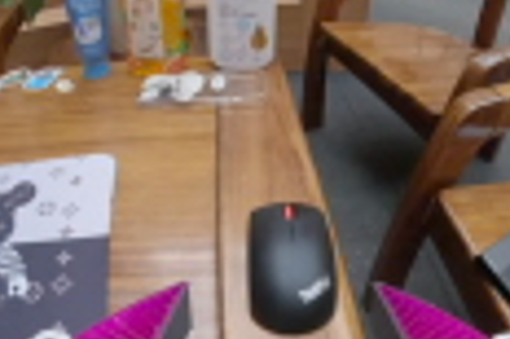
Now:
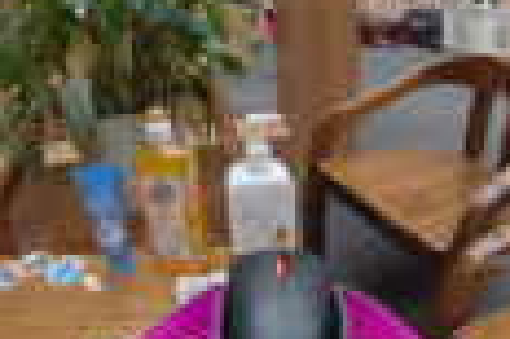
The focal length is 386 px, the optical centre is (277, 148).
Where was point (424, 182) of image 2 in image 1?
[428, 56]
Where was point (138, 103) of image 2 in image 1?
out of view
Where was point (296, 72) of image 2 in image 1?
out of view
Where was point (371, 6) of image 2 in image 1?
out of view
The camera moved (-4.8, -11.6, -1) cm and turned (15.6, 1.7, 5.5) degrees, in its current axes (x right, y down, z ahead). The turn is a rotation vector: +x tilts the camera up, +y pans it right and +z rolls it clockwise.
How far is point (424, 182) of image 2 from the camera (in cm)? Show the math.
Same point in image 1: (428, 56)
Lens distortion: too large to triangulate
Depth by eye ≈ 107.6 cm
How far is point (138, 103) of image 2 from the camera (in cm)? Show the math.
Same point in image 1: out of view, so can't triangulate
Depth by eye ≈ 87.4 cm
